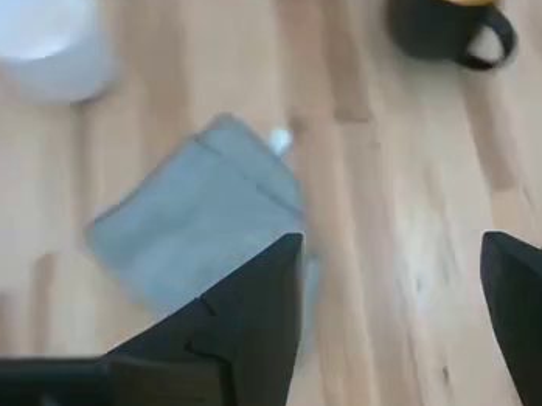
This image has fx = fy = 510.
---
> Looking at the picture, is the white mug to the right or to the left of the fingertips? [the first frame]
left
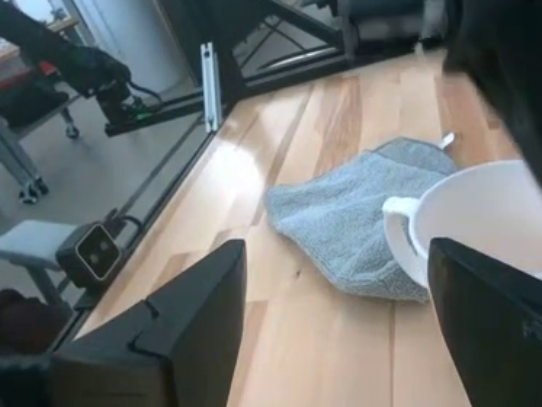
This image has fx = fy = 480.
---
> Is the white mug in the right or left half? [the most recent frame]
right
